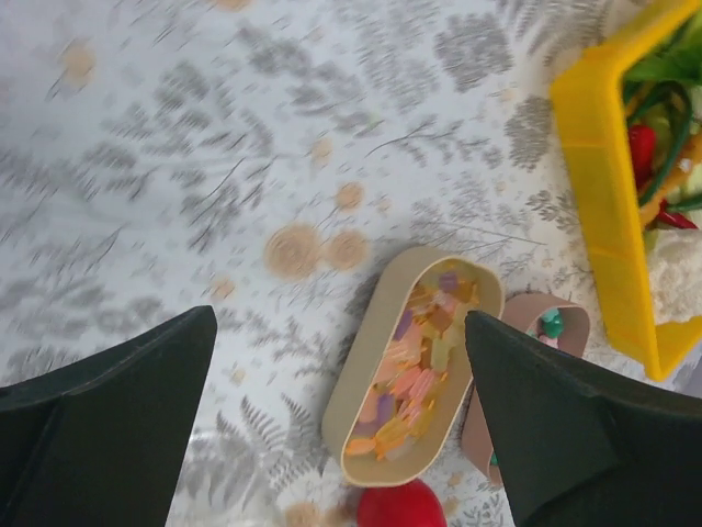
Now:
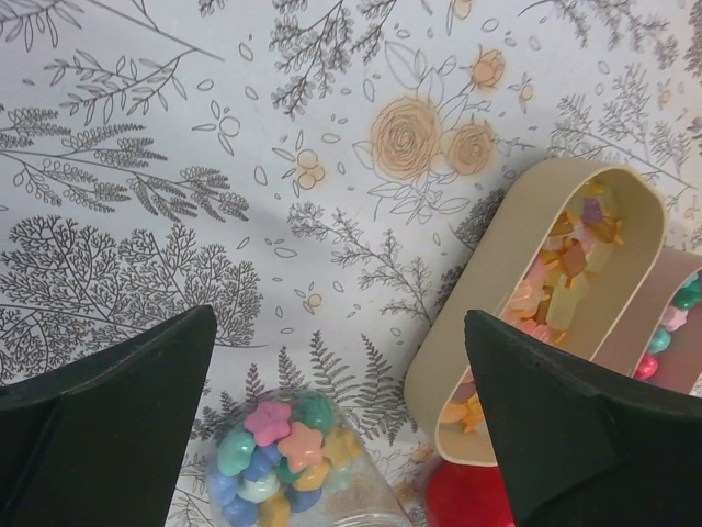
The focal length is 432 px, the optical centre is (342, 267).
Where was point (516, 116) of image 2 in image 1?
[378, 222]
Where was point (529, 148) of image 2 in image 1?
[394, 241]
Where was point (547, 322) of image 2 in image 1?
[432, 366]
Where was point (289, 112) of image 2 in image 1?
[200, 252]
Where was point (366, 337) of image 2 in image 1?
[286, 395]
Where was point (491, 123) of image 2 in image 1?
[359, 230]
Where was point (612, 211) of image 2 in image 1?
[467, 278]
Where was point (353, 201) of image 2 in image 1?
[259, 301]
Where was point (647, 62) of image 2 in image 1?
[478, 166]
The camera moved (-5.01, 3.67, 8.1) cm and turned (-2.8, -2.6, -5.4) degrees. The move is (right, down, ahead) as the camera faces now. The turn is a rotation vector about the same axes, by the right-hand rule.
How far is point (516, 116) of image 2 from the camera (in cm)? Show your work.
Same point in image 1: (378, 222)
Lens distortion: small
With the camera's turn undone = (378, 222) rotated by (2.8, 2.6, 5.4) degrees = (403, 205)
Shift in x = 403 - 516 = -113 px
Pixels from centre = 403 - 342 = 61 px
Depth = (focal length * move right - pixels from centre * move ahead) / shift = (432 * (-5.01) - 61 * 8.1) / (-113) = (-2164.32 - 494.1) / (-113) = -2658.42 / (-113) = 23.5 cm
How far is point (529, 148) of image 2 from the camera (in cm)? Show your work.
Same point in image 1: (394, 241)
Lens distortion: small
With the camera's turn undone = (394, 241) rotated by (2.8, 2.6, 5.4) degrees = (417, 226)
Shift in x = 417 - 529 = -112 px
Pixels from centre = 417 - 342 = 75 px
Depth = (focal length * move right - pixels from centre * move ahead) / shift = (432 * (-5.01) - 75 * 8.1) / (-112) = (-2164.32 - 607.5) / (-112) = -2771.82 / (-112) = 24.7 cm
